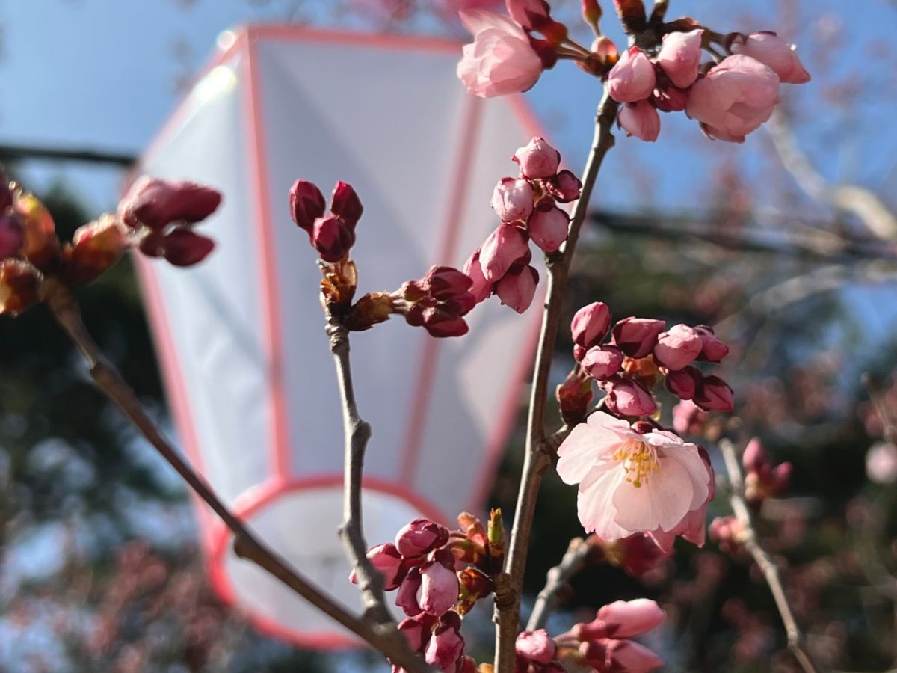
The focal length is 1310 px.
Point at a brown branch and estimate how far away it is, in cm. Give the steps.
Position in the image: (559, 580)
Opposite edges: (528, 630), (588, 538)
Size in the image = √((588 - 528)² + (630 - 538)²) = 110 px
True size ≈ 2.8 cm
Depth = focal length × true size / size in the image = 1310 × 2.8 / 110 = 33.3 cm
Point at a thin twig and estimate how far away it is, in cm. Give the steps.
Position in the image: (353, 490)
Opposite edges: (335, 318), (396, 646)
Size in the image = √((396 - 335)² + (646 - 318)²) = 334 px
True size ≈ 6.2 cm
Depth = focal length × true size / size in the image = 1310 × 6.2 / 334 = 24.3 cm
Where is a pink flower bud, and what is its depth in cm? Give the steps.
Position in the image: (167, 203)
Opposite edges: (118, 206), (220, 199)
Size in the image = √((220 - 118)² + (206 - 199)²) = 102 px
True size ≈ 1.9 cm
Depth = focal length × true size / size in the image = 1310 × 1.9 / 102 = 24.4 cm
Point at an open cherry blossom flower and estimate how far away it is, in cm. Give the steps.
Position in the image: (632, 477)
Opposite edges: (559, 456), (706, 497)
Size in the image = √((706 - 559)² + (497 - 456)²) = 153 px
True size ≈ 3.2 cm
Depth = focal length × true size / size in the image = 1310 × 3.2 / 153 = 27.4 cm
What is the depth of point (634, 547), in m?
0.324
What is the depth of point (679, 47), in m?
0.264
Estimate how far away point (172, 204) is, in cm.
24.5
